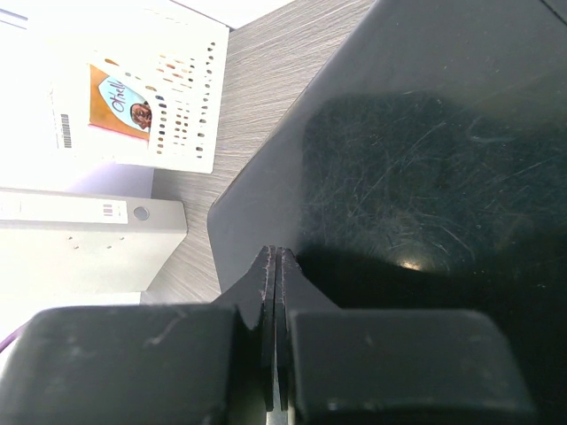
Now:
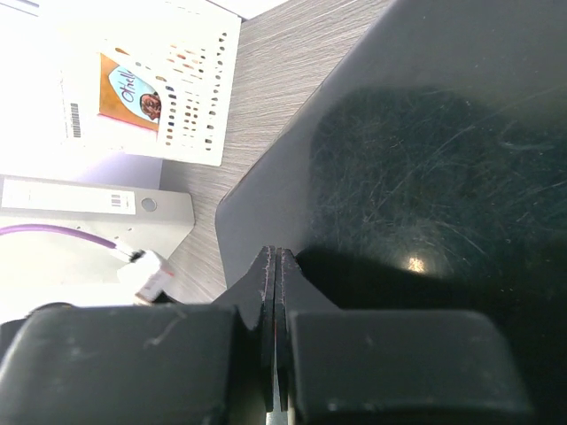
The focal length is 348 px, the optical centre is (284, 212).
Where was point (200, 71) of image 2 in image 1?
[190, 80]
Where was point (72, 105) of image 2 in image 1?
[62, 116]
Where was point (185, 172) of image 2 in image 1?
[177, 180]
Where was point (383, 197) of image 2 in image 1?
[365, 193]
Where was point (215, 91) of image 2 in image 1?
[205, 100]
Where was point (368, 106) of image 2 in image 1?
[349, 108]
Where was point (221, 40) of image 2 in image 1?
[209, 49]
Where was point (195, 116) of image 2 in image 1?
[185, 124]
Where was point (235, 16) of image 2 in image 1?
[223, 26]
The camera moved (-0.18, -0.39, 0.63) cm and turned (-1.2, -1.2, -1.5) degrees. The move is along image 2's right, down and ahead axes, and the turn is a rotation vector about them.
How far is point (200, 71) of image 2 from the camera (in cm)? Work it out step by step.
Match in image 1: (190, 80)
Lens distortion: small
Without the rotation = (190, 80) rotated by (1.2, 1.2, 1.5) degrees = (201, 70)
Disparity in x = 201 - 200 = 1 px, too small to triangulate
Depth by eye ≈ 62.6 cm
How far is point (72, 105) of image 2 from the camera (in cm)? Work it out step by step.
Match in image 1: (62, 116)
Lens distortion: small
Without the rotation = (62, 116) rotated by (1.2, 1.2, 1.5) degrees = (73, 104)
Disparity in x = 73 - 72 = 1 px, too small to triangulate
Depth by eye ≈ 54.5 cm
